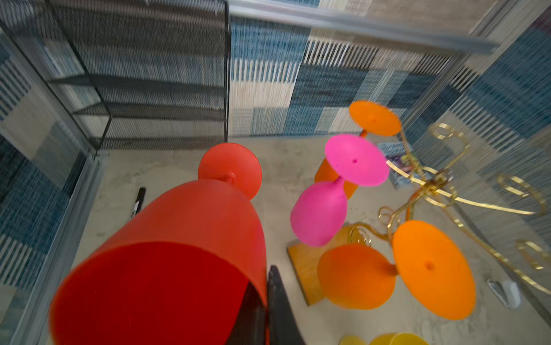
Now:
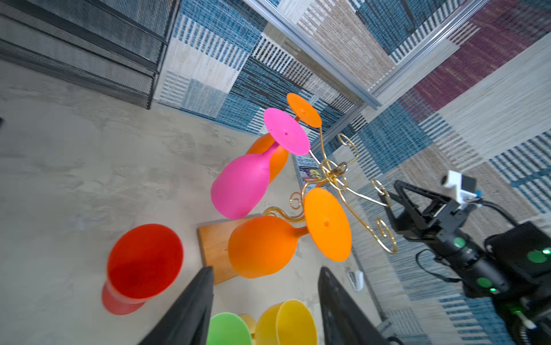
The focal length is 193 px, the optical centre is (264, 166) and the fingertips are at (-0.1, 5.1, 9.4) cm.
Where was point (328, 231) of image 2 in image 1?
[434, 277]
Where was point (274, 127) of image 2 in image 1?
[339, 160]
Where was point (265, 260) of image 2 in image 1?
[359, 297]
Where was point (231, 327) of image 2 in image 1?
out of view
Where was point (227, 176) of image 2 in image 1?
[303, 207]
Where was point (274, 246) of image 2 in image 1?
[367, 284]
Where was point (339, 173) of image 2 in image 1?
[439, 184]
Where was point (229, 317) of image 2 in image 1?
out of view
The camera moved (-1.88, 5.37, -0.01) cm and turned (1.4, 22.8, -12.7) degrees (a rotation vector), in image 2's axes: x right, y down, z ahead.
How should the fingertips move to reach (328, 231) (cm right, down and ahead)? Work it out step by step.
In image 1: (434, 277)
Lens distortion: small
Without the rotation = (434, 277) rotated by (-1.4, -22.8, 12.7) degrees = (309, 282)
Shift in y = 282 - 231 = 51 px
Pixels from centre = 282 - 166 = 116 px
Depth = (focal length · move down - pixels from centre · move ahead) / shift = (193 · 5.37 - 116 · (-0.01)) / 51 = (1036.41 - (-1.16)) / 51 = 1037.57 / 51 = 20.3 cm
Right of the camera ≈ 6.8 cm
Down from the camera ≈ 6.4 cm
From the fingertips = (right, down, depth) - fingertips = (6.8, 6.4, 20.3) - (-0.1, 5.1, 9.4) = (6.9, 1.3, 10.9) cm
Is that point where the fingertips would close? no
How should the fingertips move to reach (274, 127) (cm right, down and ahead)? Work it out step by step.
In image 1: (339, 160)
Lens distortion: small
Without the rotation = (339, 160) rotated by (-1.4, -22.8, 12.7) degrees = (258, 172)
Shift in y = 172 - 127 = 45 px
Pixels from centre = 172 - 166 = 6 px
Depth = (focal length · move down - pixels from centre · move ahead) / shift = (193 · 5.37 - 6 · (-0.01)) / 45 = (1036.41 - (-0.06)) / 45 = 1036.47 / 45 = 23.0 cm
Right of the camera ≈ 1.2 cm
Down from the camera ≈ -4.4 cm
From the fingertips = (right, down, depth) - fingertips = (1.2, -4.4, 23.0) - (-0.1, 5.1, 9.4) = (1.3, -9.5, 13.6) cm
Is that point where the fingertips would close? no
